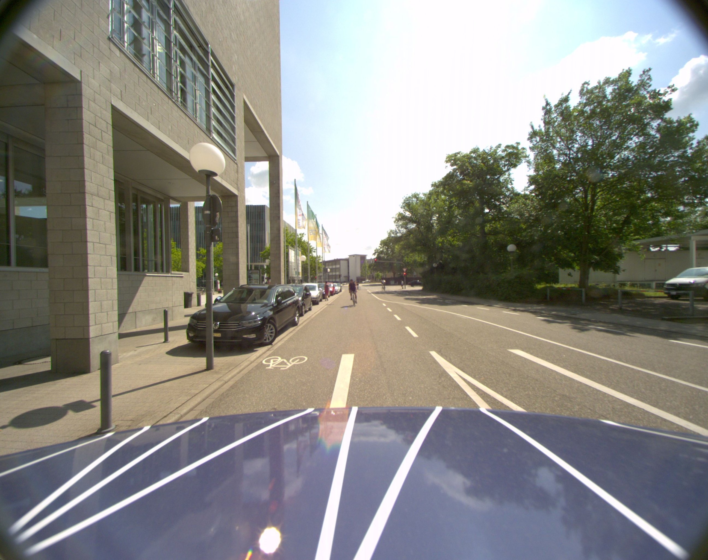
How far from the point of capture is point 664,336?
7.13 metres

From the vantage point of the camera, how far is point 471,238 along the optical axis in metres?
25.6

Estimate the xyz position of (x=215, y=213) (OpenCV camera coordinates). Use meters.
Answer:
(-2.36, -1.16, 4.22)

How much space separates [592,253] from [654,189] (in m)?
4.89

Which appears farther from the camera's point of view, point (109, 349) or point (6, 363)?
point (6, 363)

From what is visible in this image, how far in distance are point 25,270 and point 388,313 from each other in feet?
39.9

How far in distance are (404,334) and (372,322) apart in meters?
2.41

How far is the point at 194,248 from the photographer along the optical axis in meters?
15.4

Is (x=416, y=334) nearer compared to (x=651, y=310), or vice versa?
(x=416, y=334)

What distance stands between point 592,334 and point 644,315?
17.9ft

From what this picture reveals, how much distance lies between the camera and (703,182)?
1118cm

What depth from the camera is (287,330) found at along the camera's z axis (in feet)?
28.6

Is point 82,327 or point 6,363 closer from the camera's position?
point 82,327

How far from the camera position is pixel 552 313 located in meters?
11.7

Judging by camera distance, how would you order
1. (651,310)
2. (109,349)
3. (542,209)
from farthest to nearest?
(542,209) → (651,310) → (109,349)

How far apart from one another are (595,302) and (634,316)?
5693 mm

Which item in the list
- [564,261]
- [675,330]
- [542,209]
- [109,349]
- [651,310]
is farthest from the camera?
[564,261]

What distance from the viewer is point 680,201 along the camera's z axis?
12081 mm

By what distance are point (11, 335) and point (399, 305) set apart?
15321mm

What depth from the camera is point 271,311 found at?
6706mm

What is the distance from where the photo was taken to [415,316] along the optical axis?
11.5m

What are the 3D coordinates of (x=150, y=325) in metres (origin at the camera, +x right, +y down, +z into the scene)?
(-7.01, 1.45, 8.53)

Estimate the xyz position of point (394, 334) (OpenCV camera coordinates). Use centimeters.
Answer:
(122, 162, 787)
